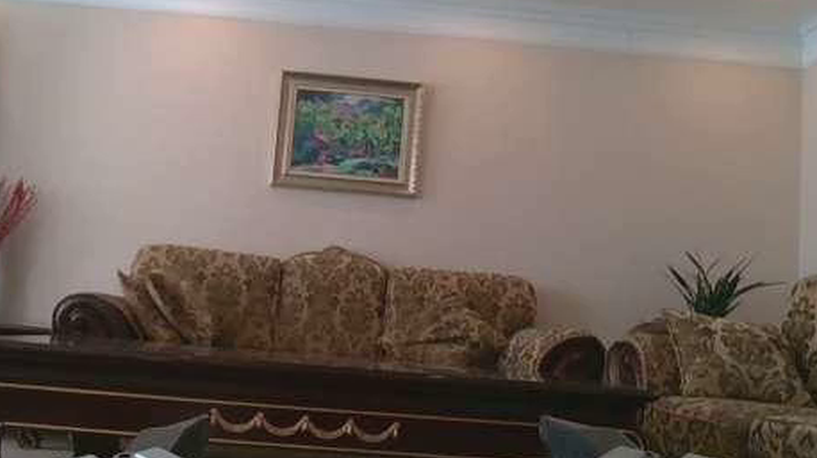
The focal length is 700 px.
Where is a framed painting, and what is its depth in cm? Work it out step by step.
Pixel: (348, 132)
Opposite edges: (279, 127), (419, 140)
Span in pixels = sqrt((419 - 279)**2 + (140 - 127)**2) = 141 px
Actual span ~ 75.7 cm
Distance = focal length * actual span / span in pixels = 700 * 75.7 / 141 = 375.8 cm
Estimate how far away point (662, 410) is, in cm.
222.7
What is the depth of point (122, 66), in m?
3.764
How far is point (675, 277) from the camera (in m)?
3.588
